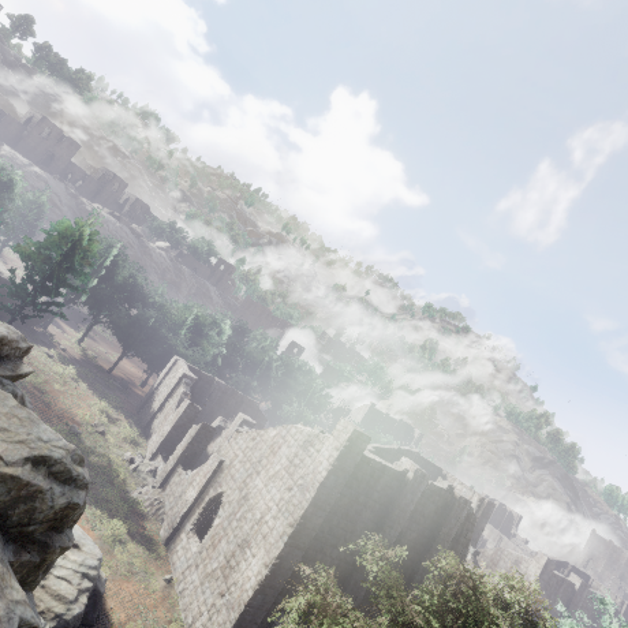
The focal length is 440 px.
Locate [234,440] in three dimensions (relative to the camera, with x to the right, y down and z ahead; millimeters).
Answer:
(-5023, 8168, 29208)

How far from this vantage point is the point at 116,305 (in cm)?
5809

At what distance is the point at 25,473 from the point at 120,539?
69.2ft

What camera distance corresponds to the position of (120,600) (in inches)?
850

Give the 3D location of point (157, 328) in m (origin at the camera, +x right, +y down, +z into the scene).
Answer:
(-17.89, 1.62, 52.75)

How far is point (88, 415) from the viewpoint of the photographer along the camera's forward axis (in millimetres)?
35400

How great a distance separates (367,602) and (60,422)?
23.5 metres

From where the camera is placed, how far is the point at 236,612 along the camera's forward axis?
796 inches

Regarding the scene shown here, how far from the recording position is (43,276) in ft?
113

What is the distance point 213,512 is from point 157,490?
706 cm

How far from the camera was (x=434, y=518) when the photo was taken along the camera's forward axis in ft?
81.7

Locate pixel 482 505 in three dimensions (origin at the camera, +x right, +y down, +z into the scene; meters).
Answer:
(13.41, 15.12, 33.90)

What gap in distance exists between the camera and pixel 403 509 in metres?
23.1

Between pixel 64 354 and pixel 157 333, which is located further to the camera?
pixel 157 333

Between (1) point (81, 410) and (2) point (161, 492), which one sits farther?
(1) point (81, 410)

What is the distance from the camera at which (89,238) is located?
35772mm

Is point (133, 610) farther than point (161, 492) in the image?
No

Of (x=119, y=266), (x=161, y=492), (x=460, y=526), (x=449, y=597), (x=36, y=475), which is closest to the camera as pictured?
(x=36, y=475)

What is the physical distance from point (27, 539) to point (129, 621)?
15.9 meters

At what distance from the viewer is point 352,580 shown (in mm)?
22556

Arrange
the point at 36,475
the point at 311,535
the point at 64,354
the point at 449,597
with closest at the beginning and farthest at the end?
the point at 36,475, the point at 449,597, the point at 311,535, the point at 64,354

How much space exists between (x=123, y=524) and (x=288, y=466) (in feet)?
35.9

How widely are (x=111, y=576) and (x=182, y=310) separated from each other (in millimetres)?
37541
